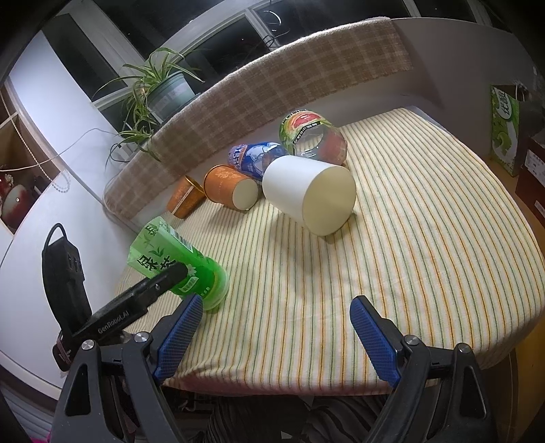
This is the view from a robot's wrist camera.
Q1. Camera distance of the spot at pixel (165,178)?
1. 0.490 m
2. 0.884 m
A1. 1

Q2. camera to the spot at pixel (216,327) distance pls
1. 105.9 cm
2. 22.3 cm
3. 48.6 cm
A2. 2

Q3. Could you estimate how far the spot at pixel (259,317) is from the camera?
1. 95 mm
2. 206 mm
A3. 2

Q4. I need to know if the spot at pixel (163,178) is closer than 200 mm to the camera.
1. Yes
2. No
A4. 2

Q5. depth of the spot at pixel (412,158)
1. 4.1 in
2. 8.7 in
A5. 2

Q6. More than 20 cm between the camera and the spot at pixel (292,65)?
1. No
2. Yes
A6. 2

